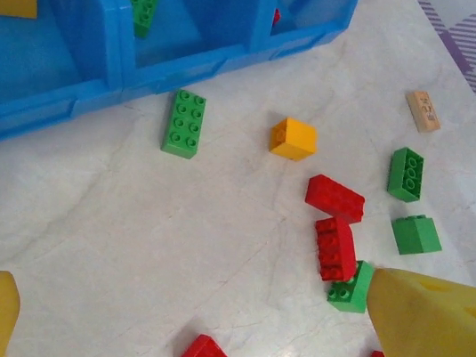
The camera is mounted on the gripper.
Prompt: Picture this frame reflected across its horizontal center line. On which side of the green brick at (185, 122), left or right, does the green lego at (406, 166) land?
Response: Right.

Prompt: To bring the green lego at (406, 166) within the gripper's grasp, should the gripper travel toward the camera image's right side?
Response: Yes.

